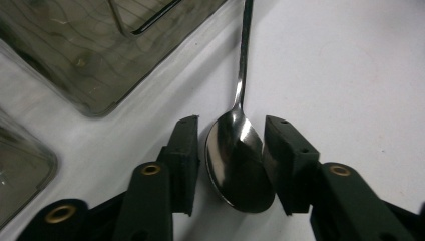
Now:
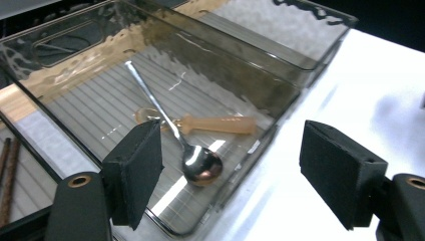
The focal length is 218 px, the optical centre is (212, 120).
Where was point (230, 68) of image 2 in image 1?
out of view
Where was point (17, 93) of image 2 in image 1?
out of view
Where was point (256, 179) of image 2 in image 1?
[209, 32]
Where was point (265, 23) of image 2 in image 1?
out of view
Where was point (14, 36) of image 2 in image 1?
out of view
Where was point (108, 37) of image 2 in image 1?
out of view
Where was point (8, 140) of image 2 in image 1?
out of view
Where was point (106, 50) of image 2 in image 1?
out of view
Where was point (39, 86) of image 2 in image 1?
out of view
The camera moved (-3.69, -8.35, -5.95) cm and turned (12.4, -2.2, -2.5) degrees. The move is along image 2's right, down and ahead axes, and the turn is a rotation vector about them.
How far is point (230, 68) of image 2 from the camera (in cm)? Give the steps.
Match in image 1: out of view, so can't triangulate
Depth ≈ 22.9 cm
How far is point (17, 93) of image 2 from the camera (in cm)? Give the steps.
Match in image 1: out of view, so can't triangulate
Depth ≈ 23.8 cm
